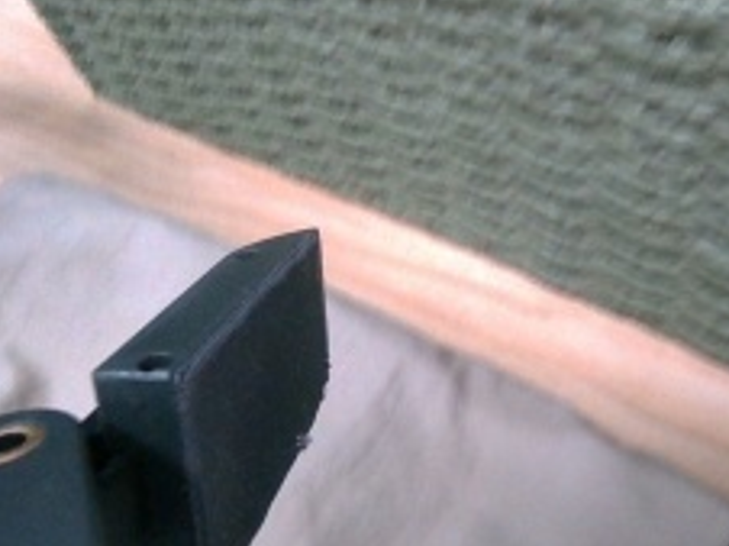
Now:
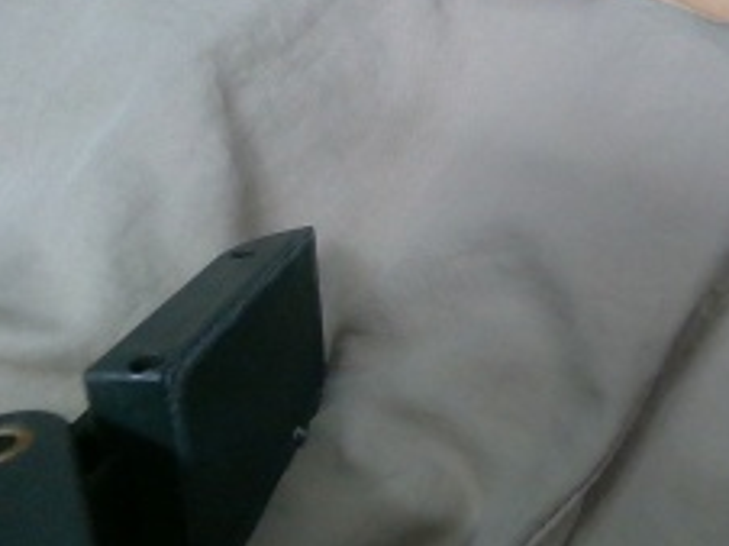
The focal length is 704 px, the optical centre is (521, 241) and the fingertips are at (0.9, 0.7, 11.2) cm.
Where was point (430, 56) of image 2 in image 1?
[450, 463]
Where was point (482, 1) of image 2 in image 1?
[484, 422]
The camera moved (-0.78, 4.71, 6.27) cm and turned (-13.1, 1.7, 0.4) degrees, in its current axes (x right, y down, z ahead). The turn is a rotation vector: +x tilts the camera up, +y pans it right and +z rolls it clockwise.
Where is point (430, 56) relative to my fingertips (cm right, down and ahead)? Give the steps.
Match in image 1: (450, 463)
Lens distortion: small
Corrected for the turn = (450, 463) rotated by (13.1, -1.7, -0.4) degrees = (433, 296)
Disparity in y = 296 - 56 = 240 px
Pixels from centre = 296 - 241 = 55 px
Depth = (focal length · move down - pixels from centre · move ahead) / disparity = (704 · 4.71 - 55 · 6.27) / 240 = (3315.84 - 344.85) / 240 = 2970.99 / 240 = 12.4 cm
Right of the camera = (x - centre x) · depth / focal length = (430 - 521) · 12.4 / 704 = -1.6 cm
Down from the camera = (y - centre y) · depth / focal length = (56 - 241) · 12.4 / 704 = -3.3 cm
From the fingertips = (right, down, depth) - fingertips = (-1.6, -3.3, 12.4) - (0.9, 0.7, 11.2) = (-2.5, -4.0, 1.2) cm
If I closed now, would that point be between the fingertips? no
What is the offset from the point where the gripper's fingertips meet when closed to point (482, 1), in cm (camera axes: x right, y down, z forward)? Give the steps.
Match in image 1: (484, 422)
Lens distortion: small
Corrected for the turn = (484, 422) rotated by (13.1, -1.7, -0.4) degrees = (465, 258)
Disparity in y = 258 - 1 = 257 px
Pixels from centre = 258 - 241 = 17 px
Depth = (focal length · move down - pixels from centre · move ahead) / disparity = (704 · 4.71 - 17 · 6.27) / 257 = (3315.84 - 106.59) / 257 = 3209.25 / 257 = 12.5 cm
Right of the camera = (x - centre x) · depth / focal length = (482 - 521) · 12.5 / 704 = -0.7 cm
Down from the camera = (y - centre y) · depth / focal length = (1 - 241) · 12.5 / 704 = -4.3 cm
From the fingertips = (right, down, depth) - fingertips = (-0.7, -4.3, 12.5) - (0.9, 0.7, 11.2) = (-1.6, -5.0, 1.3) cm
If I closed now, would that point be between the fingertips? no
